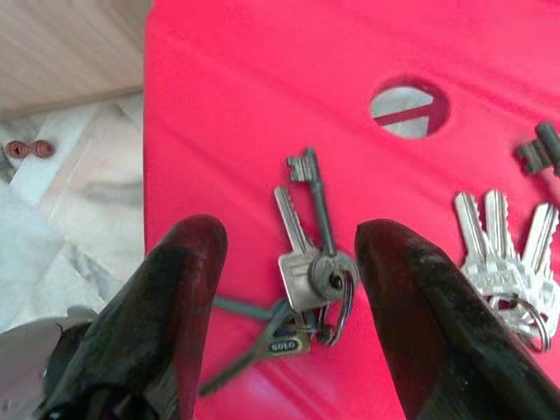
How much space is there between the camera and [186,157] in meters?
0.173

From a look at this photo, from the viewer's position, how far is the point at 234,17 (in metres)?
0.188

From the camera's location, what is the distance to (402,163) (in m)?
0.146

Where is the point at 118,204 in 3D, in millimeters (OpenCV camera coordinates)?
(-328, -5, 728)

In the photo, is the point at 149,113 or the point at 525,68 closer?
the point at 525,68

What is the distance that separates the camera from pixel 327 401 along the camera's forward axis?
12.4 centimetres

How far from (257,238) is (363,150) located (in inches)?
2.31

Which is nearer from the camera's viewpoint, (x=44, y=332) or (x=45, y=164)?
(x=44, y=332)

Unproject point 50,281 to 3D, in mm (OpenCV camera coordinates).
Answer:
(-471, 154, 730)

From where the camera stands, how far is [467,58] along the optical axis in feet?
0.496

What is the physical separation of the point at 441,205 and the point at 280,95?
88mm

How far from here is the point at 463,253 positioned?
13.1cm

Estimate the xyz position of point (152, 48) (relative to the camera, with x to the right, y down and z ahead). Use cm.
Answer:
(-7.0, -8.8, 19.7)

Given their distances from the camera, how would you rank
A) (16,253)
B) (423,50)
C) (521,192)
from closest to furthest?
(521,192) < (423,50) < (16,253)

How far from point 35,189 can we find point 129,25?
485 mm

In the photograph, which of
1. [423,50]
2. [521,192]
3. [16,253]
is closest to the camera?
[521,192]

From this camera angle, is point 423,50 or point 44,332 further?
point 44,332

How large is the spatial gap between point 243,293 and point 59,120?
87.3 centimetres

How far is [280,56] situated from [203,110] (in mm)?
47

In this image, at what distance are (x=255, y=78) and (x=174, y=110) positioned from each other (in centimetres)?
4.5

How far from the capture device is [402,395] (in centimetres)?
7.4

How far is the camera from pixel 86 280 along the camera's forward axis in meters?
0.707

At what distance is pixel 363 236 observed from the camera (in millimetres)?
99
